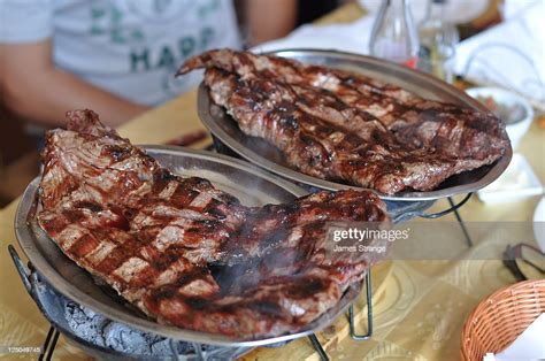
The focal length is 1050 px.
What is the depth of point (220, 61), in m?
1.390
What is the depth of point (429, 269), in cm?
133.9
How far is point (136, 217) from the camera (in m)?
1.130
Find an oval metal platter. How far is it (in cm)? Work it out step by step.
Pixel: (115, 305)
Edge pixels: (29, 260), (360, 284)
Span in the image = √((360 - 29)² + (284 - 260)²) = 332 px
Real span ≈ 36.0 cm
Depth = focal length · real span / span in the image = 1050 · 36.0 / 332 = 113.9 cm
